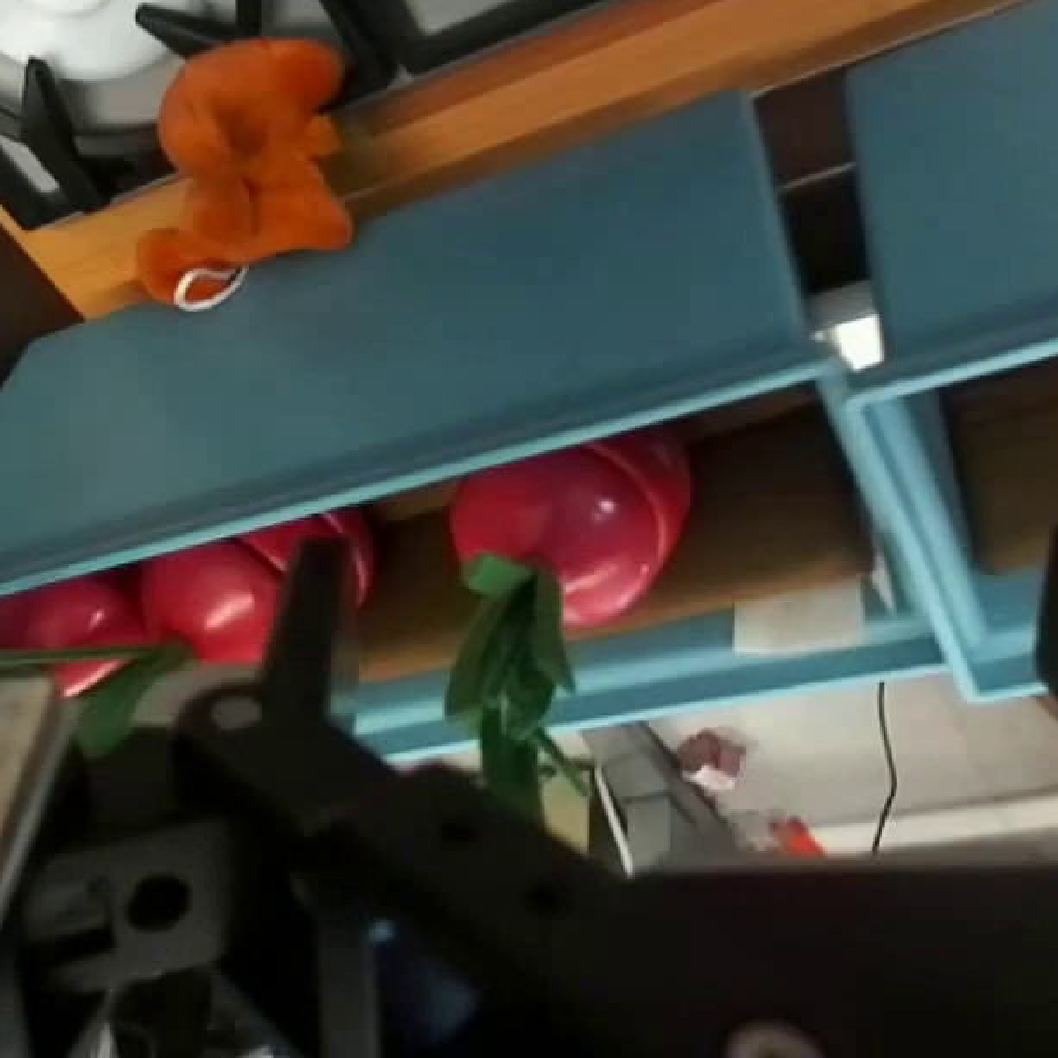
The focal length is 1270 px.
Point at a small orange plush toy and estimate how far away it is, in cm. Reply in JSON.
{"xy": [247, 132], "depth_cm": 31.8}
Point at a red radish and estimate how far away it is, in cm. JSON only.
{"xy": [78, 611], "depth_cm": 32.6}
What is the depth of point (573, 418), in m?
0.248
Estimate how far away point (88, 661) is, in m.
0.319
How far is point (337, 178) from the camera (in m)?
0.391
